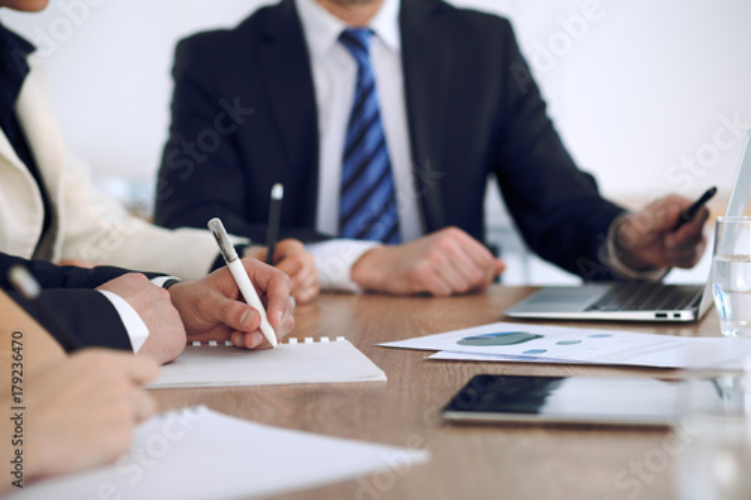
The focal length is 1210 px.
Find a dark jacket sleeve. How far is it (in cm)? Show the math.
Position in the image: (548, 179)
Edge pixels: (503, 20), (588, 278)
Size in the image = sqrt((588 - 503)^2 + (278 - 20)^2) = 272 px
True size: about 45.0 cm
Distance from the camera = focal length * true size / size in the image = 1210 * 45.0 / 272 = 200.2 cm
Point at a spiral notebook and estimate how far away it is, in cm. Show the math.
Position in the image: (269, 364)
Edge pixels: (161, 373), (377, 367)
Size in the image = sqrt((377 - 161)^2 + (373 - 367)^2) = 216 px
True size: about 19.0 cm
Distance from the camera = focal length * true size / size in the image = 1210 * 19.0 / 216 = 106.4 cm
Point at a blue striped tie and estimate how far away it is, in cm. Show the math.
Position in the image: (367, 158)
Edge pixels: (358, 29), (371, 239)
Size in the image = sqrt((371 - 358)^2 + (239 - 29)^2) = 210 px
True size: about 34.5 cm
Distance from the camera = focal length * true size / size in the image = 1210 * 34.5 / 210 = 198.8 cm
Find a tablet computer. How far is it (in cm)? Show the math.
Position in the image: (576, 400)
Edge pixels: (443, 409), (720, 400)
Size in the image = sqrt((720 - 443)^2 + (409 - 400)^2) = 277 px
True size: about 20.6 cm
Distance from the camera = focal length * true size / size in the image = 1210 * 20.6 / 277 = 90.0 cm
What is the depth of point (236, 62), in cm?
206.0
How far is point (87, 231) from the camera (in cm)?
171.2
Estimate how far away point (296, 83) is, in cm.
202.7
